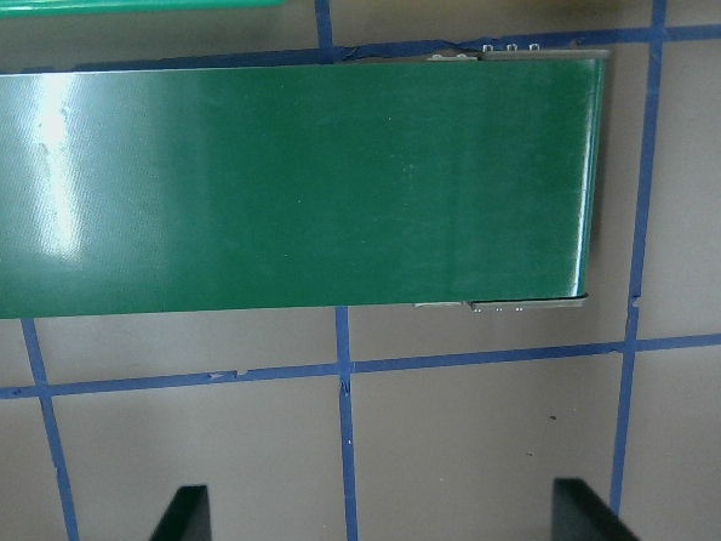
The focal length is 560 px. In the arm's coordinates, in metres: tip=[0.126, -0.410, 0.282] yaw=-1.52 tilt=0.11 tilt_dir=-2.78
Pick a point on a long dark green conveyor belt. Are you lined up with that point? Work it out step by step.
Long dark green conveyor belt: pixel (394, 182)
Where the gripper would land: (342, 308)
Error right in the image ≈ 0.033 m
Error up in the image ≈ 0.081 m
Image right, in the arm's axes = (cos(yaw), sin(yaw)) = (cos(-1.52), sin(-1.52)) = (0.051, -0.999)
Image up, in the arm's axes = (-sin(yaw), cos(yaw)) = (0.999, 0.051)
Move = error right × image right + error up × image up = 0.033 × (0.051, -0.999) + 0.081 × (0.999, 0.051) = (0.083, -0.029) m
Target = tip + move = (0.126, -0.410) + (0.083, -0.029) = (0.209, -0.439) m
Length of the move = √(0.083² + (-0.029)²) = 0.088 m
Lined up (within 0.02 m)? 0.088 ≥ 0.02, so no
